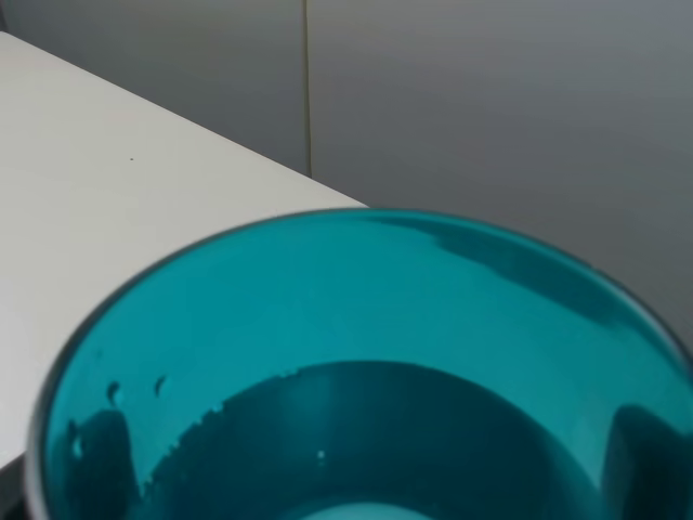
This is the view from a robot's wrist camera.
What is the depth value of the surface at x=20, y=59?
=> Approximately 43.4 cm
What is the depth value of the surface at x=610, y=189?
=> Approximately 34.5 cm
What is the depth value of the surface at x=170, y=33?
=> Approximately 49.1 cm
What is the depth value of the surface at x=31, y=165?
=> Approximately 32.9 cm
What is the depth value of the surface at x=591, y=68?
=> Approximately 32.0 cm
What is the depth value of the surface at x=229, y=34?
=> Approximately 45.4 cm
